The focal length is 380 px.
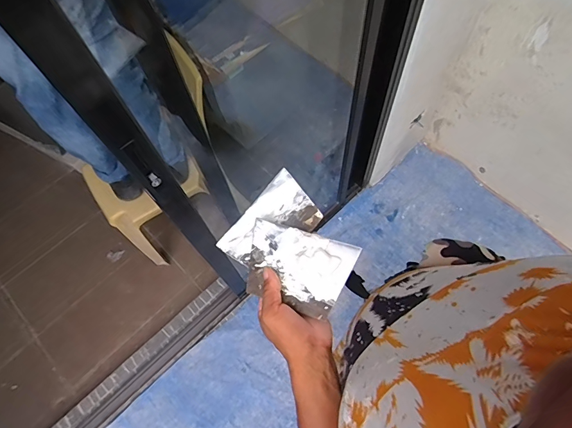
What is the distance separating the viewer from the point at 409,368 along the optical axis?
0.28 metres

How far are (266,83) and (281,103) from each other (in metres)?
0.15

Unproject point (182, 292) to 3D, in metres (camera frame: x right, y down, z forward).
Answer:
(-0.490, 0.372, 1.850)

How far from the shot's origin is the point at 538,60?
1242 millimetres

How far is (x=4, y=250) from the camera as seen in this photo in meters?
2.07

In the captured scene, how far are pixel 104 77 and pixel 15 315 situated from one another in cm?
187.8

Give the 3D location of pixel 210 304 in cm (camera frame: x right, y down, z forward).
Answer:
(-32.7, 39.3, 168.5)

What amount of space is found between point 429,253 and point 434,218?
1.38 metres

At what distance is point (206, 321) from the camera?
1.65 m

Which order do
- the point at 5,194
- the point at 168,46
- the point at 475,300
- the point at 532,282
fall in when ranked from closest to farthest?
the point at 532,282 < the point at 475,300 < the point at 168,46 < the point at 5,194

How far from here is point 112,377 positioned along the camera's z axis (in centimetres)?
159.6

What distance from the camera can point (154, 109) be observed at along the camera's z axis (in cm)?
126.0

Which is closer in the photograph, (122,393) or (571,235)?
(122,393)

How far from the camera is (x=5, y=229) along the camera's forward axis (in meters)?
2.14

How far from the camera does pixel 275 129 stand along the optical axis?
2075 millimetres

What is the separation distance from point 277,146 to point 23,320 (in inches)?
57.80

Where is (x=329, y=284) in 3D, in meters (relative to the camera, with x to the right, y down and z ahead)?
(0.054, 0.086, 0.470)

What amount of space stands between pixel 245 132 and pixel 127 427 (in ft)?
4.60

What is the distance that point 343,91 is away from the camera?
204.9 cm

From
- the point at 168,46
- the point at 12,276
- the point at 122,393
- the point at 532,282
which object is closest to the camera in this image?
the point at 532,282

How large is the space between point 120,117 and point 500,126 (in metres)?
1.55

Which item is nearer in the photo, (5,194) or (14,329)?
(14,329)

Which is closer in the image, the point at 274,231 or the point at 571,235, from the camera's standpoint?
the point at 274,231
